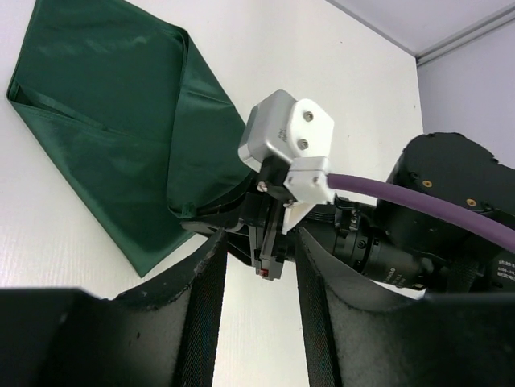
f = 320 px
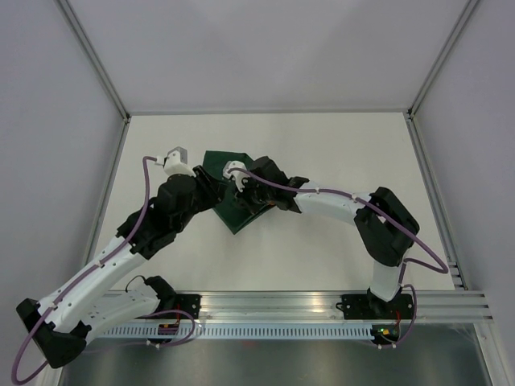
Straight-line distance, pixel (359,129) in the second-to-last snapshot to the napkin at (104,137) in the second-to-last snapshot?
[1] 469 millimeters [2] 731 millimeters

1

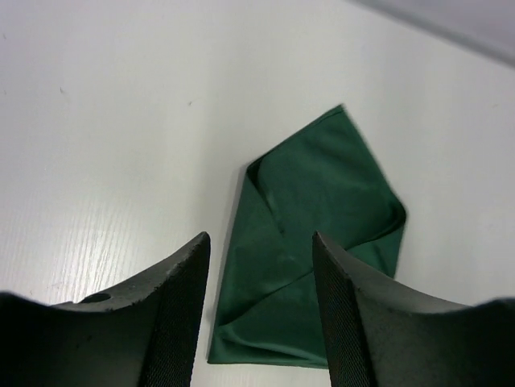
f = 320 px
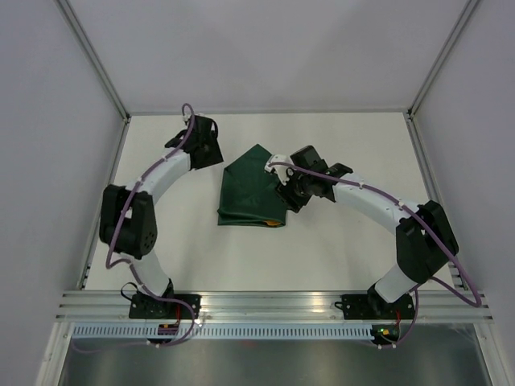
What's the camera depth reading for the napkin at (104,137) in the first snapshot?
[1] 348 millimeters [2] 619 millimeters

1

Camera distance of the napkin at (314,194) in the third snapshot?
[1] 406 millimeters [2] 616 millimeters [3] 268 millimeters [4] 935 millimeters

1

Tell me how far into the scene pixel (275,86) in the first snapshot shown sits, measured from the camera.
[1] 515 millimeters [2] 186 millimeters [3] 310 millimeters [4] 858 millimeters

1

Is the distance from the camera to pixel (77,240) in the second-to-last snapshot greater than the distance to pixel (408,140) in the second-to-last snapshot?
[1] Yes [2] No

2

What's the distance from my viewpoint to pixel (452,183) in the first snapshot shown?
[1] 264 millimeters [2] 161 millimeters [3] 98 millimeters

2

